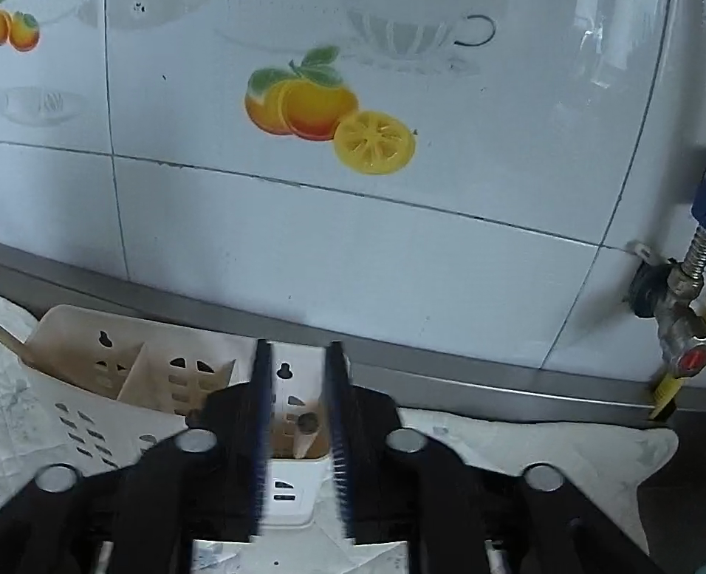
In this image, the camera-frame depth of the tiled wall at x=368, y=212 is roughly 27 centimetres.
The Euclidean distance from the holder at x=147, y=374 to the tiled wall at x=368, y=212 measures 18 centimetres.
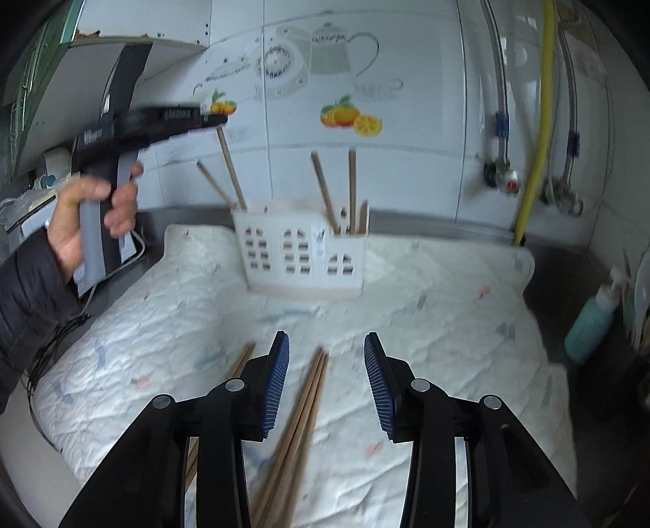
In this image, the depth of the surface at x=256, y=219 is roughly 33 centimetres.
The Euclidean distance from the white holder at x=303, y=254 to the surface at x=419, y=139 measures 25 centimetres.
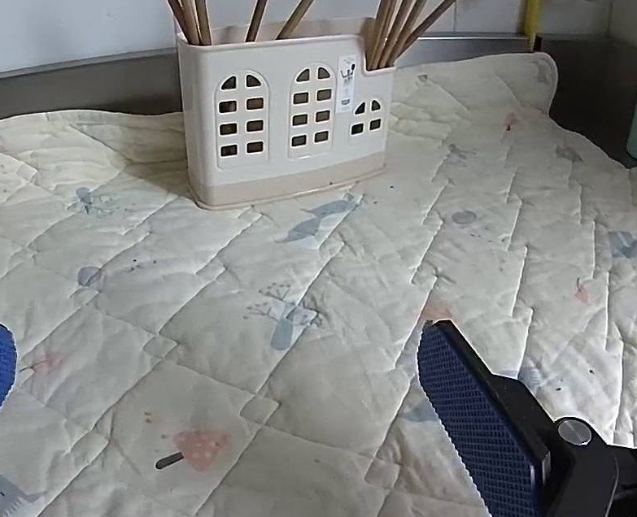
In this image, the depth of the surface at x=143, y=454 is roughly 23 centimetres.
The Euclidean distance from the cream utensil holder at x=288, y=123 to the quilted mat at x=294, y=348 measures 19 centimetres.
